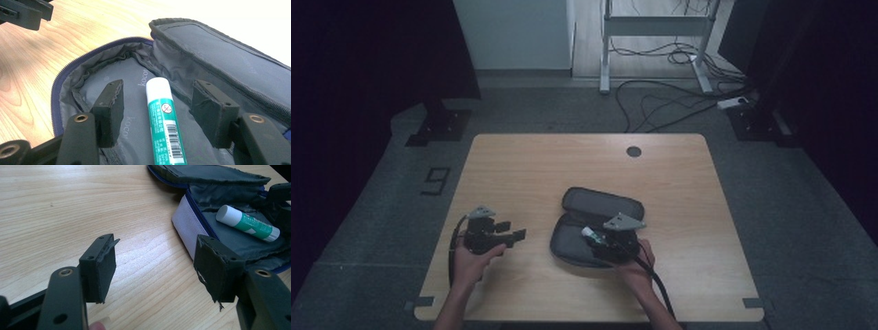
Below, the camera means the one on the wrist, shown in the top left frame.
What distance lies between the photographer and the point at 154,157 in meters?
0.12

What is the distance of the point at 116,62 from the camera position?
20.5 centimetres

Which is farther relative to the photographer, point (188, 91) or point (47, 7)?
point (47, 7)

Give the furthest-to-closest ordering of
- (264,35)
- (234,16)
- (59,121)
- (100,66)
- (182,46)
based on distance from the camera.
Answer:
(234,16) > (264,35) > (100,66) > (182,46) > (59,121)

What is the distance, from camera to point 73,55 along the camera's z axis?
237 mm

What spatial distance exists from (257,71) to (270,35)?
0.415ft

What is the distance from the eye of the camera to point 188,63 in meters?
0.16

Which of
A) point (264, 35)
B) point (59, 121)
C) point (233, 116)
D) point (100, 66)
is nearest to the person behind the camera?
point (233, 116)

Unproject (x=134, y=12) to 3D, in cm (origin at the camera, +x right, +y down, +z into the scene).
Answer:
(-2.2, -14.1, 30.2)

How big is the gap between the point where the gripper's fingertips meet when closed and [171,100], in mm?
35

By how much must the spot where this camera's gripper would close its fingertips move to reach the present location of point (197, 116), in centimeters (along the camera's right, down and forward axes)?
(2.3, 1.4, -2.1)

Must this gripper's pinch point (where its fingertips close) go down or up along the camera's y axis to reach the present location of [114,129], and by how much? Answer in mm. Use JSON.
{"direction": "down", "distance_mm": 17}

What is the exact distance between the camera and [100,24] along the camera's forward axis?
285 mm

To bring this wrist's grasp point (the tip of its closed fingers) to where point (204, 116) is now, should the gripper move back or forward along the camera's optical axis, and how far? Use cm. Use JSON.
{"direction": "back", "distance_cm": 2.9}

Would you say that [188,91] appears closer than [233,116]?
No

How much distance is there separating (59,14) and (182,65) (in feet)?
1.03

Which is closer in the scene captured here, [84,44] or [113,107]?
[113,107]

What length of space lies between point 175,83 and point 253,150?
0.12 m

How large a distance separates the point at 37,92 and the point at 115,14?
20.5 centimetres

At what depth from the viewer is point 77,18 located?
0.31 metres

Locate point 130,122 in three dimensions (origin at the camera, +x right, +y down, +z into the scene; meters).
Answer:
(-0.015, 0.040, 0.152)

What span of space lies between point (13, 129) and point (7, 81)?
0.292ft

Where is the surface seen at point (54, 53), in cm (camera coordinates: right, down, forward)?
(-15.0, -4.8, 24.6)

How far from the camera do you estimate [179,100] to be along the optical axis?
16.2cm

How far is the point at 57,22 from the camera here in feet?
1.01

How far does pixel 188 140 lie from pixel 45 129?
15.2 centimetres

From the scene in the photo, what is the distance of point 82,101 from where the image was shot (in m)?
0.17
